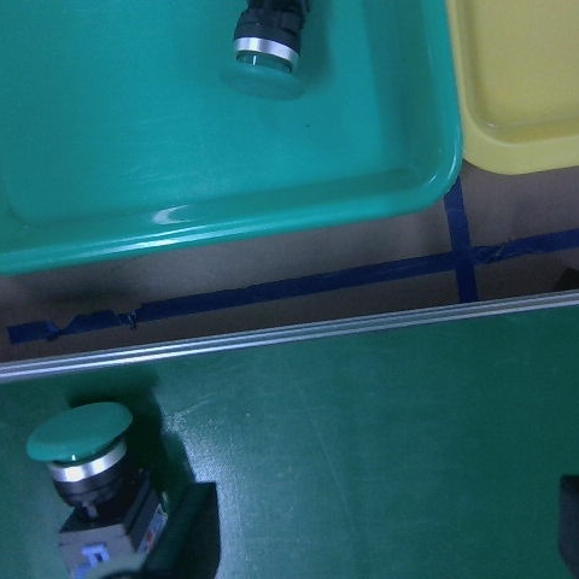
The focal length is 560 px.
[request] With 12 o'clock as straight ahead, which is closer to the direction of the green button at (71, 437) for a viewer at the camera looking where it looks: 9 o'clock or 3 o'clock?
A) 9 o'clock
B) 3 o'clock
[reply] A)
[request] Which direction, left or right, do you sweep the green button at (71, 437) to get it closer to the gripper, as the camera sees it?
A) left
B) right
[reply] B)
